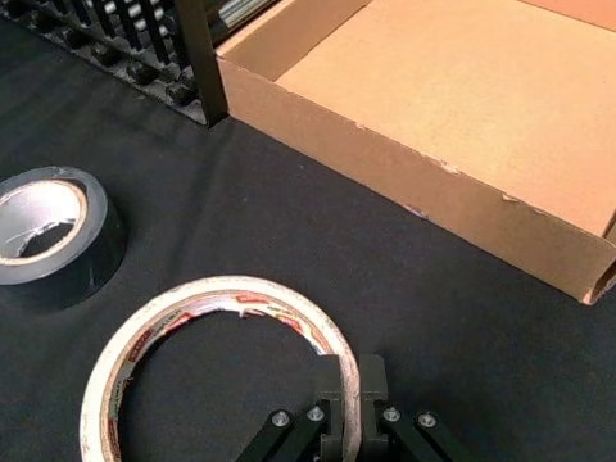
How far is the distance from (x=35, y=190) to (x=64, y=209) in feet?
0.05

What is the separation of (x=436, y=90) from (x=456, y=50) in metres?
0.04

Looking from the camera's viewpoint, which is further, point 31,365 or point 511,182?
point 511,182

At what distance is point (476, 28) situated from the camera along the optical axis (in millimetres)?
307

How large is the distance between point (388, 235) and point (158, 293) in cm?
10.1

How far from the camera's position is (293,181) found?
244 mm

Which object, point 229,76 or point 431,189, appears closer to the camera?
point 431,189

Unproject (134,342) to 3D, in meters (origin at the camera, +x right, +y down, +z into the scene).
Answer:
(-0.063, 0.040, 0.189)

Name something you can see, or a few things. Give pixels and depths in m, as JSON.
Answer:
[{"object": "brown box", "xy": [406, 173], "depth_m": 0.212}, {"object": "white tape", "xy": [227, 290], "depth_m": 0.198}, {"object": "silver tape", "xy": [40, 235], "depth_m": 0.234}]

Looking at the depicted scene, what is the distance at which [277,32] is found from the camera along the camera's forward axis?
268 millimetres

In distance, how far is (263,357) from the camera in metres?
0.19

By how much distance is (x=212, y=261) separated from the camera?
221 mm

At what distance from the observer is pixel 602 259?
6.86 inches

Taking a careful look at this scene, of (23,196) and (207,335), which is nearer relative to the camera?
(207,335)

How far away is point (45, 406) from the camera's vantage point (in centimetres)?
18.9

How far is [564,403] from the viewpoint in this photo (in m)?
0.18

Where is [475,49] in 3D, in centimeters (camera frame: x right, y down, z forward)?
(10.1, -10.9, 29.4)

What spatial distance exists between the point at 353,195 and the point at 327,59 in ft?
0.34
